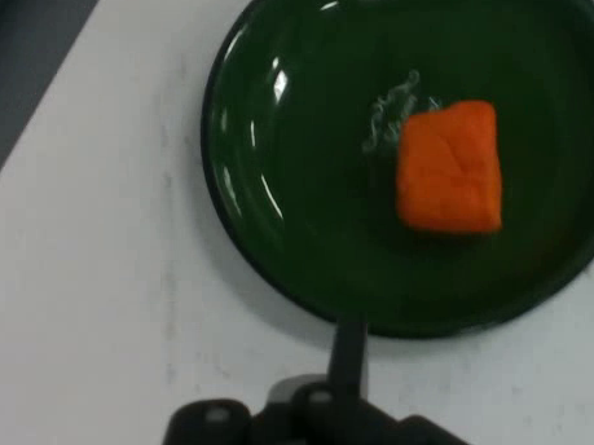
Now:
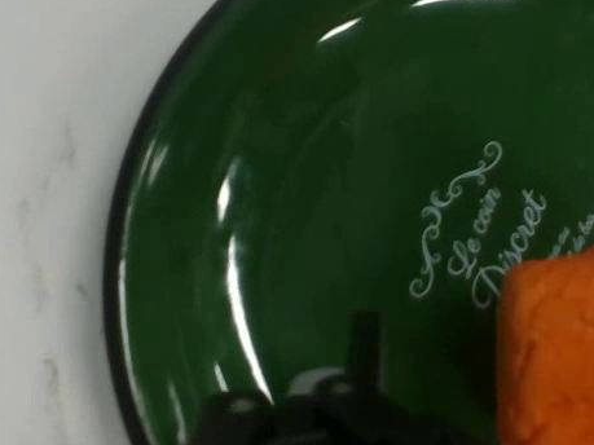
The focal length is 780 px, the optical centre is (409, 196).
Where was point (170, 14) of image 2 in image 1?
[240, 0]
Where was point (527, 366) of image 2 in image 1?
[406, 156]
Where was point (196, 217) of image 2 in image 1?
[249, 101]
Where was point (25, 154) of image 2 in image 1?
[159, 71]
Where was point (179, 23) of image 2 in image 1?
[245, 5]
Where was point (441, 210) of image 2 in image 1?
[383, 105]
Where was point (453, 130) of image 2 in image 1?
[392, 63]
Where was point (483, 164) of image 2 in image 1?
[408, 82]
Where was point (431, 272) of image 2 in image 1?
[375, 137]
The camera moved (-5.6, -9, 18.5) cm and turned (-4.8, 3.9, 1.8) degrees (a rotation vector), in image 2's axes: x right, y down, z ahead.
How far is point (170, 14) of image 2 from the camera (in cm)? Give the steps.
Same point in image 1: (240, 0)
Lens distortion: small
Without the rotation = (240, 0) rotated by (4.8, -3.9, -1.8) degrees = (171, -69)
Disparity in y = -69 - 14 = -83 px
Pixels from centre = -69 - 196 = -265 px
Depth = (focal length * move down - pixels from centre * move ahead) / disparity = (780 * (-9) - (-265) * 18.5) / (-83) = (-7020 - (-4902.5)) / (-83) = -2117.5 / (-83) = 25.5 cm
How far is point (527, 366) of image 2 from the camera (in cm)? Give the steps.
Same point in image 1: (406, 156)
Lens distortion: small
Without the rotation = (406, 156) rotated by (4.8, -3.9, -1.8) degrees = (350, 91)
Disparity in y = 91 - 366 = -275 px
Pixels from centre = 91 - 196 = -105 px
Depth = (focal length * move down - pixels from centre * move ahead) / disparity = (780 * (-9) - (-105) * 18.5) / (-275) = (-7020 - (-1942.5)) / (-275) = -5077.5 / (-275) = 18.5 cm
